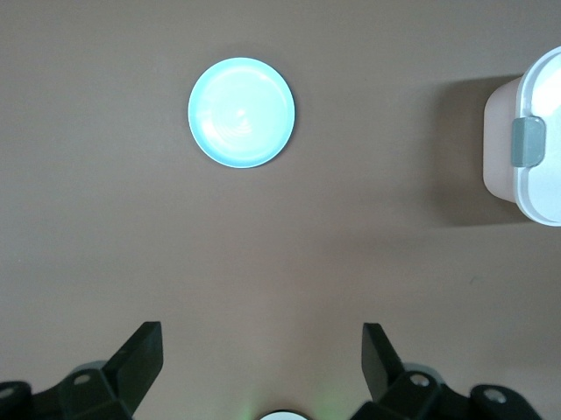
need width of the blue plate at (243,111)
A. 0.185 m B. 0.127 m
A.
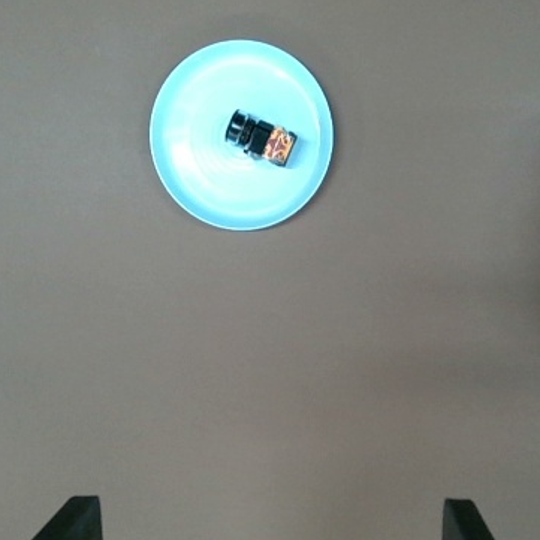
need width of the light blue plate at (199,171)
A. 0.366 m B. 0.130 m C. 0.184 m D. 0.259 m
C.
